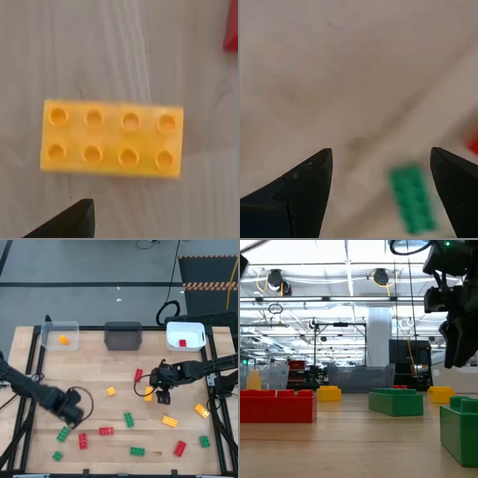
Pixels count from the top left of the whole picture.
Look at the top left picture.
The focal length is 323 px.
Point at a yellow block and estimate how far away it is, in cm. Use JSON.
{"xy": [112, 137], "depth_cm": 14.2}
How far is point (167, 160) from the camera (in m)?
0.143
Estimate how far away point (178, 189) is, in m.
0.164
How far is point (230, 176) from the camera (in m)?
0.164
